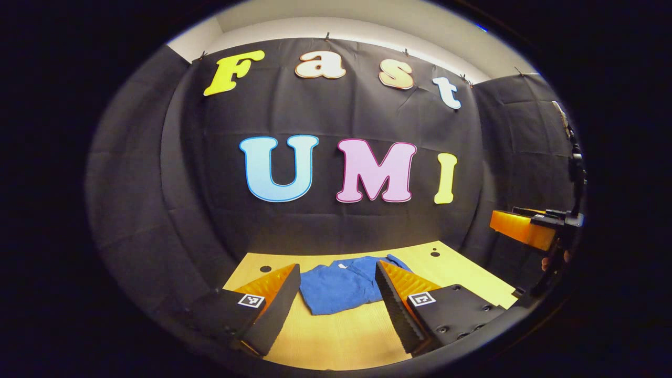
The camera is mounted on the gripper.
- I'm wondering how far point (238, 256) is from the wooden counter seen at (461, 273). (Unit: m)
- 1.160 m
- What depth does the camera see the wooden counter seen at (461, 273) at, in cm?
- 52.4 cm
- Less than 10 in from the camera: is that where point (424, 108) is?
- no
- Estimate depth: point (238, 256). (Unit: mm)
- 771 mm
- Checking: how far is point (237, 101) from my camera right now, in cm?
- 59.1 cm
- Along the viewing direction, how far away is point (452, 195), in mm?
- 842 mm
